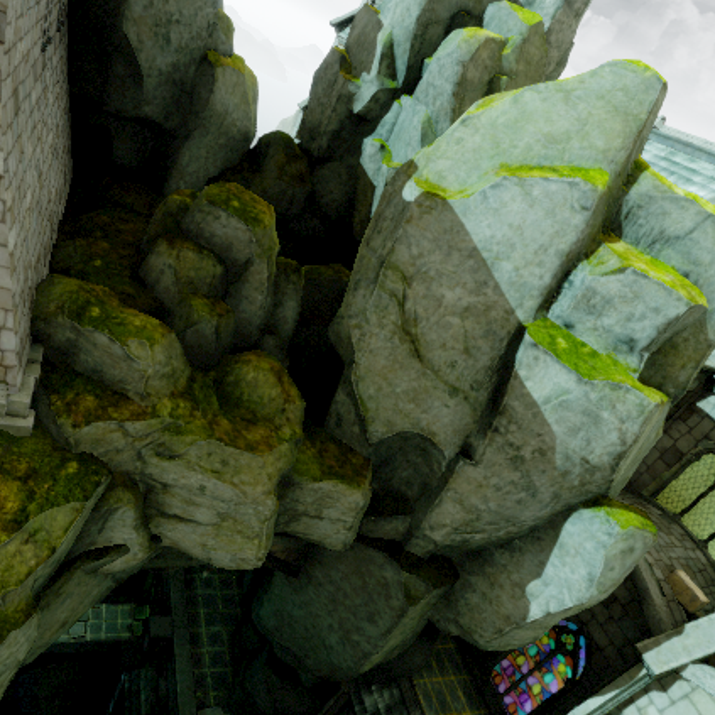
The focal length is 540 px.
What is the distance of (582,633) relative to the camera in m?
16.4

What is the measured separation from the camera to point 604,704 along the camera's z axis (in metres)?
14.9

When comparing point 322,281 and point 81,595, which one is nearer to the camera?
point 81,595

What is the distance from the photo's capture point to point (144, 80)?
1573 centimetres

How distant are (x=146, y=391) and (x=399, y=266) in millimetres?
6055

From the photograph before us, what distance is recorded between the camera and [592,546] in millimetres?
12130

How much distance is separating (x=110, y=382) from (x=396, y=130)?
13176 mm

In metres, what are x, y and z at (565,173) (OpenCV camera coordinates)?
(4.01, -3.62, 11.38)

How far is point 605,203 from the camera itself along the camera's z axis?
37.8 ft

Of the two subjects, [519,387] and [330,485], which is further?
[330,485]

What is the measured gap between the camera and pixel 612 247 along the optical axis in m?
11.5

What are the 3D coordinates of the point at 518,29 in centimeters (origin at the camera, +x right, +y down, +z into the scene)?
(487, -1022, 1793)

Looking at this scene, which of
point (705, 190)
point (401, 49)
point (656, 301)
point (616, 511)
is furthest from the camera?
point (705, 190)

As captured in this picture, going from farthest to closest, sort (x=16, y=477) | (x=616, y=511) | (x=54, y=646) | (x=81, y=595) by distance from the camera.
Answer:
1. (x=54, y=646)
2. (x=616, y=511)
3. (x=81, y=595)
4. (x=16, y=477)

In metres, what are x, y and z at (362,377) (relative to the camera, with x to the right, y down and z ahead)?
(0.05, 0.48, 12.50)

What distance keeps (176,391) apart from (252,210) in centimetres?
516

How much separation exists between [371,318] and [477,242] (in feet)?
8.94

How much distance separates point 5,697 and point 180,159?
76.8 feet

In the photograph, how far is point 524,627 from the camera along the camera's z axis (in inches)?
524

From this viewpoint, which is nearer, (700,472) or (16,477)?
(16,477)

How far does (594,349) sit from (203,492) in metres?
8.38

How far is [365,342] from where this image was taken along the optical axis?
12.4 m

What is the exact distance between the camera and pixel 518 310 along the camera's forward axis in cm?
1169
